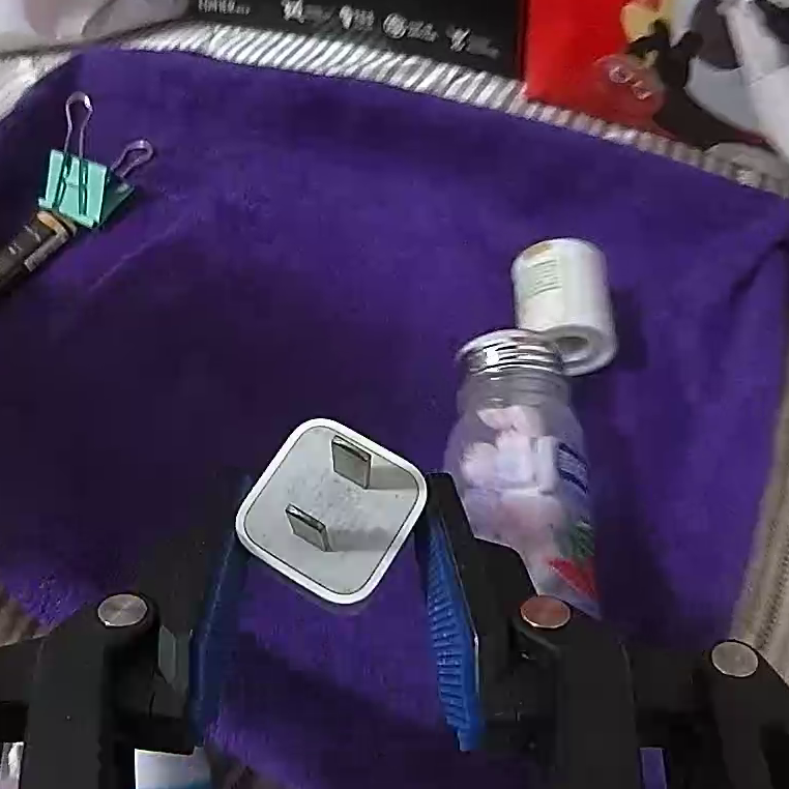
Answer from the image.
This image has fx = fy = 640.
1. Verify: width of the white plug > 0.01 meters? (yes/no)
yes
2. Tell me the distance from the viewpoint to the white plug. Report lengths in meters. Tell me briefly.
0.10 meters or so.
